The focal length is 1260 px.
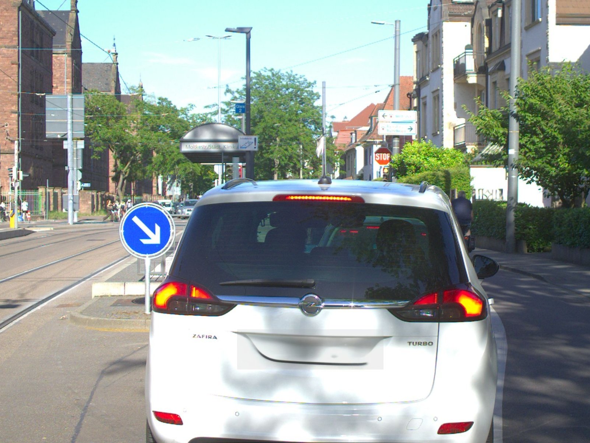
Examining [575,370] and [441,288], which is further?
[575,370]

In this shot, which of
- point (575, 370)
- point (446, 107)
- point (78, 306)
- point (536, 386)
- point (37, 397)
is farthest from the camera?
point (446, 107)

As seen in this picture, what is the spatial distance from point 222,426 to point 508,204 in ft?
105

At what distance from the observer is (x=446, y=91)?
229 feet

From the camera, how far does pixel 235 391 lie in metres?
6.00

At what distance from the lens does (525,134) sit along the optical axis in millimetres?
34461

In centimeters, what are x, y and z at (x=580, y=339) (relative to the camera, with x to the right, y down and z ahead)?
(328, 134, 1448)

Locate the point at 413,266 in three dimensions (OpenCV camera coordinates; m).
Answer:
(0.57, 0.21, 6.02)

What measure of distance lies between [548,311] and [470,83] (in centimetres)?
4977

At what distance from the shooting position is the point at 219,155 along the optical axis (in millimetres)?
35481

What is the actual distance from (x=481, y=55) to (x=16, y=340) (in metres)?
52.2

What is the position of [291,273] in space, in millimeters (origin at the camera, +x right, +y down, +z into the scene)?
(-15, 241, 5944)

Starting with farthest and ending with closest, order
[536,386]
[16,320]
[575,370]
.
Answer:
[16,320] → [575,370] → [536,386]

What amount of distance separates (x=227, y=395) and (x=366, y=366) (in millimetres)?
677

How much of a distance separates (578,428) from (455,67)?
194 ft

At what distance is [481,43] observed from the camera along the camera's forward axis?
66677 mm

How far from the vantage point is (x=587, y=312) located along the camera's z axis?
1805cm

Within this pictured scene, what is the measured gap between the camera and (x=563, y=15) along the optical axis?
4936cm

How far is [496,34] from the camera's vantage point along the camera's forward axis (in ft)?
209

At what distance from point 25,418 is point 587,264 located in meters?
21.2

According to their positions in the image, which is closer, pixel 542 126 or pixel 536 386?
pixel 536 386

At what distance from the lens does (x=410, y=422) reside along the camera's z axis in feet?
19.3

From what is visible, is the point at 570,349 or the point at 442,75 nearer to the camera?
the point at 570,349
